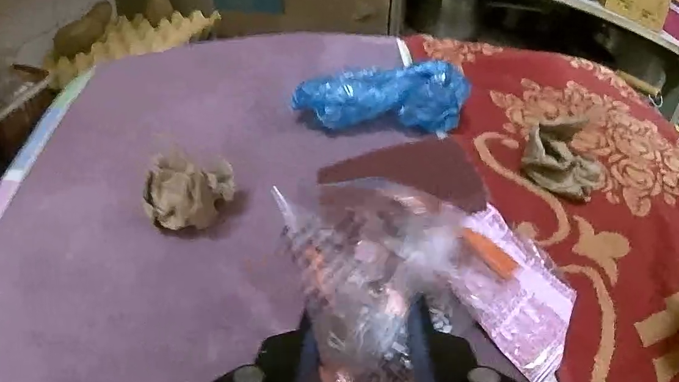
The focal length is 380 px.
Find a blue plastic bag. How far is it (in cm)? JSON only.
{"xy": [383, 96], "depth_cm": 24.0}
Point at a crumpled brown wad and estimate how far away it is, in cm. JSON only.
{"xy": [555, 157], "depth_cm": 22.3}
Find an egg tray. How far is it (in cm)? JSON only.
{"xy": [133, 32], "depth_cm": 54.9}
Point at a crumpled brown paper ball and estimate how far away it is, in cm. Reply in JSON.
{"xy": [185, 190], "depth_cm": 16.6}
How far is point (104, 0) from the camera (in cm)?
53.5
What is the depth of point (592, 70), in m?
0.412
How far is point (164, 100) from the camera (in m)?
0.279
